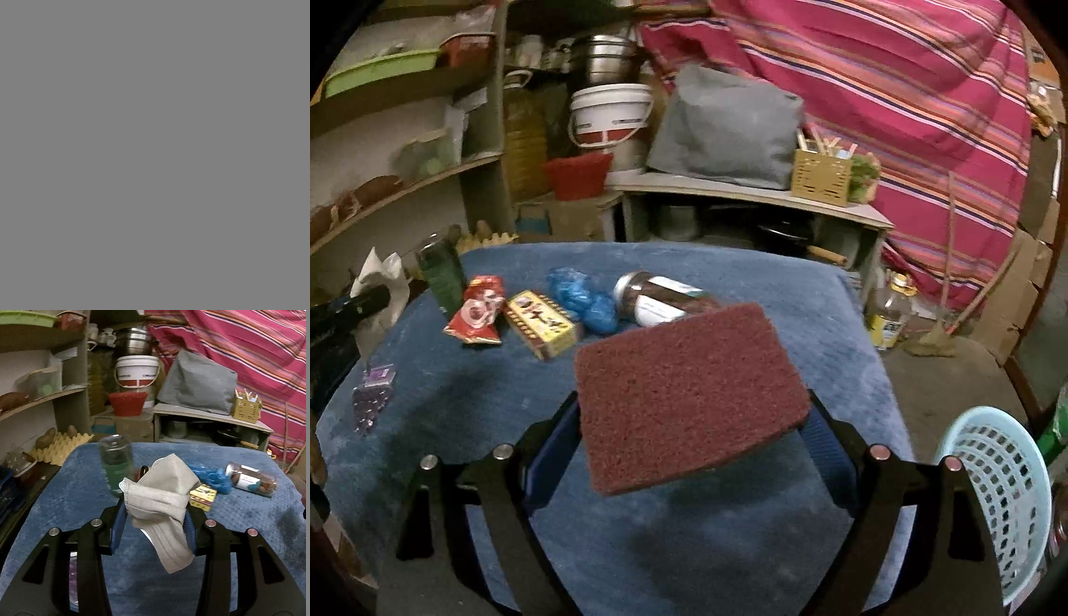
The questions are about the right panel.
- Nearer to camera: the blue-covered counter at (736, 544), or the spot at (792, 278)?
= blue-covered counter at (736, 544)
- Depth estimate for the spot at (458, 334), please. (in m) Roughly is fine.
= 0.26
- What distance is there between the blue-covered counter at (736, 544) and the spot at (792, 278) in m? Roughly is fine.
= 0.34
- Depth to the spot at (852, 125), please. (in m) Roughly is fine.
= 0.79
- Please tell me the depth of the spot at (932, 411) as seen from the camera. (in m) Roughly is fine.
= 0.74
- For this image, determine the depth of the spot at (731, 250). (in m) Roughly is fine.
= 0.46
- how far away is the spot at (879, 111) from the camera in this shot
(in m) Roughly is fine.
= 0.71
- What's the range from the camera to the spot at (627, 460) in m? Roughly is fine.
= 0.09
